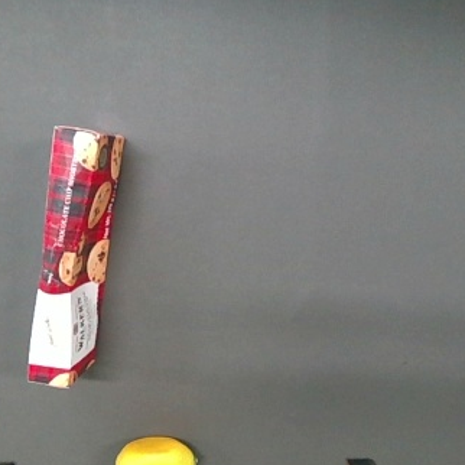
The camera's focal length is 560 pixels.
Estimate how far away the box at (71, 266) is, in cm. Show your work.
Physical size ≈ 22.6 cm
Edges: (55, 386), (90, 130)
Size in the image = √((90 − 55)² + (386 − 130)²) = 258 px
Distance from the camera = focal length × physical size ÷ size in the image = 560 × 22.6 ÷ 258 = 49.1 cm
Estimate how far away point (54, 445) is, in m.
0.598
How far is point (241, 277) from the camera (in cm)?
56.8
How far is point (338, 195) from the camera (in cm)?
55.2
